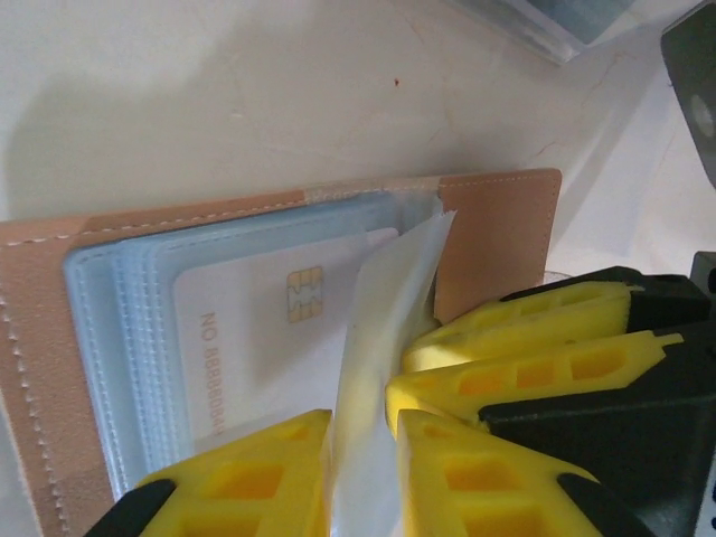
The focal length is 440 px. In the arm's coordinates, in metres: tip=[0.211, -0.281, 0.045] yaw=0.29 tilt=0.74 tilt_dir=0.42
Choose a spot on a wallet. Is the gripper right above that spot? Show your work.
Wallet: at (101, 290)
Going straight down, the gripper lands at: (319, 396)
Offset right in the image ≈ -0.038 m
Offset up in the image ≈ 0.037 m
Image right, in the arm's axes = (cos(yaw), sin(yaw)) = (cos(0.29), sin(0.29)) = (0.958, 0.286)
Image up, in the arm's axes = (-sin(yaw), cos(yaw)) = (-0.286, 0.958)
Move = offset right × image right + offset up × image up = -0.038 × (0.958, 0.286) + 0.037 × (-0.286, 0.958) = (-0.047, 0.025) m
Goal = tip + move = (0.211, -0.281) + (-0.047, 0.025) = (0.164, -0.256) m
Length of the move = √((-0.047)² + 0.025²) = 0.053 m
Lined up (within 0.02 m)? 0.053 ≥ 0.02, so no
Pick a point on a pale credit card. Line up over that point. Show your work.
Pale credit card: at (262, 318)
Going straight down, the gripper lands at: (319, 396)
Offset right in the image ≈ -0.012 m
Offset up in the image ≈ 0.024 m
Image right, in the arm's axes = (cos(yaw), sin(yaw)) = (cos(0.29), sin(0.29)) = (0.958, 0.286)
Image up, in the arm's axes = (-sin(yaw), cos(yaw)) = (-0.286, 0.958)
Move = offset right × image right + offset up × image up = -0.012 × (0.958, 0.286) + 0.024 × (-0.286, 0.958) = (-0.018, 0.020) m
Goal = tip + move = (0.211, -0.281) + (-0.018, 0.020) = (0.193, -0.261) m
Length of the move = √((-0.018)² + 0.020²) = 0.027 m
Already lined up (within 0.02 m)? 0.027 ≥ 0.02, so no
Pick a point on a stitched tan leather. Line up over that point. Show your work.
Stitched tan leather: at (498, 241)
Going straight down, the gripper lands at: (319, 396)
Offset right in the image ≈ 0.076 m
Offset up in the image ≈ 0.021 m
Image right, in the arm's axes = (cos(yaw), sin(yaw)) = (cos(0.29), sin(0.29)) = (0.958, 0.286)
Image up, in the arm's axes = (-sin(yaw), cos(yaw)) = (-0.286, 0.958)
Move = offset right × image right + offset up × image up = 0.076 × (0.958, 0.286) + 0.021 × (-0.286, 0.958) = (0.067, 0.042) m
Goal = tip + move = (0.211, -0.281) + (0.067, 0.042) = (0.278, -0.239) m
Length of the move = √(0.067² + 0.042²) = 0.079 m
Already lined up (within 0.02 m)? 0.079 ≥ 0.02, so no
